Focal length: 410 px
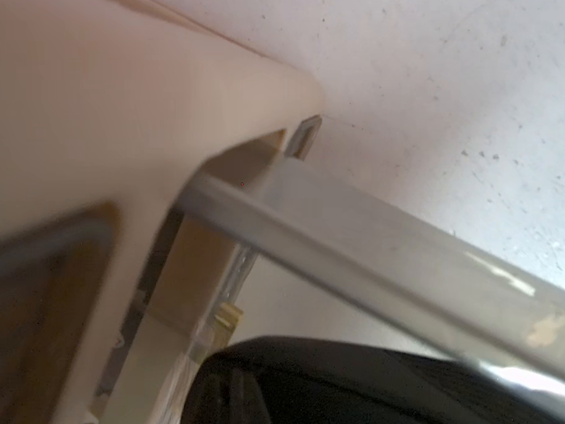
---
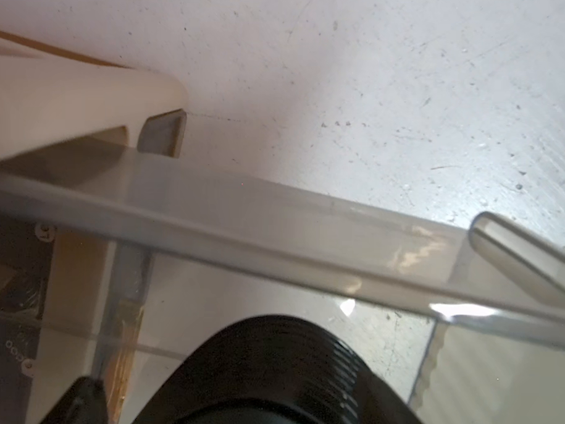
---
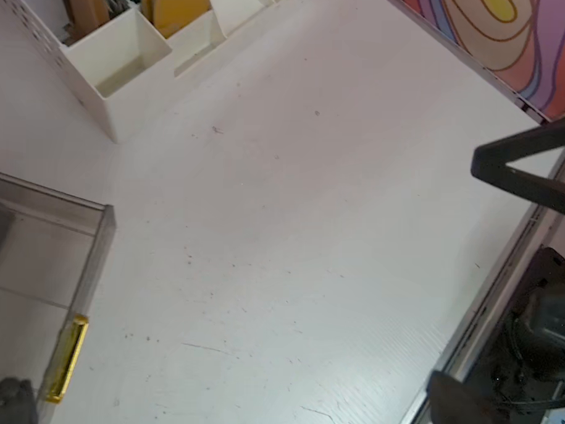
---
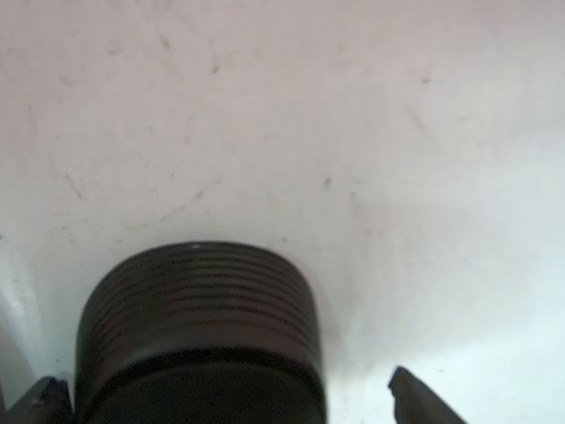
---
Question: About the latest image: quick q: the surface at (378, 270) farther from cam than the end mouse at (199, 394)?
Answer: yes

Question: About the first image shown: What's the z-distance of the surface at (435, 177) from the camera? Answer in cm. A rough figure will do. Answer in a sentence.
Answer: Judging by eye, the surface at (435, 177) is 19 centimeters from the camera.

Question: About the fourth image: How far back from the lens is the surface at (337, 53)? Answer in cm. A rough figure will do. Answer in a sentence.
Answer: The estimated depth of the surface at (337, 53) from the camera is 10 centimeters.

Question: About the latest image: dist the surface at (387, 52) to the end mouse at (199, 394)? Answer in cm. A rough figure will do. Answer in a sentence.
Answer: As the crow flies, the surface at (387, 52) to the end mouse at (199, 394) is 9 centimeters.

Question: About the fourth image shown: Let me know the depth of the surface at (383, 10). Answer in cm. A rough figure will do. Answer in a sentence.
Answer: Judging by eye, the surface at (383, 10) is 10 centimeters from the camera.

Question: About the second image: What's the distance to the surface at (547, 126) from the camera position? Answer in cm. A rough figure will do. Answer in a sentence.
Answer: The range from the camera to the surface at (547, 126) is 21 centimeters.

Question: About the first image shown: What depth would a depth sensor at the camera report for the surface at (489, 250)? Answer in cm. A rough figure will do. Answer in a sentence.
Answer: The surface at (489, 250) appears at a camera distance of 20 centimeters.

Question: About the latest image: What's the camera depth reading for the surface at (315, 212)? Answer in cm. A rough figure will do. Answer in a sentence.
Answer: The distance between the lens and the surface at (315, 212) is 11 centimeters.

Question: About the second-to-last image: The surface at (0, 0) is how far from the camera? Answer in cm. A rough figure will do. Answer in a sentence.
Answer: Along the camera's viewing axis, the surface at (0, 0) is 42 centimeters out.

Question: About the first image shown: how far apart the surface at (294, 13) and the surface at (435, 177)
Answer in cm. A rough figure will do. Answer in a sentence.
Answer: The distance of the surface at (294, 13) from the surface at (435, 177) is about 9 centimeters.

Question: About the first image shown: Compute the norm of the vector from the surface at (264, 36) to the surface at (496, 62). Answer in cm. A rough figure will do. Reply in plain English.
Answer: Straight-line distance, the surface at (264, 36) to the surface at (496, 62): 10 centimeters.

